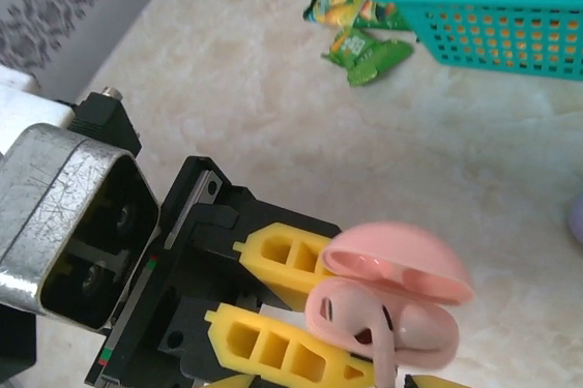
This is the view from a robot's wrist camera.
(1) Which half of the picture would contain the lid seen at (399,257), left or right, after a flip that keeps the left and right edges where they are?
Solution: Right
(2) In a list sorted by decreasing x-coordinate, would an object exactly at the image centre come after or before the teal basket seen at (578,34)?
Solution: After
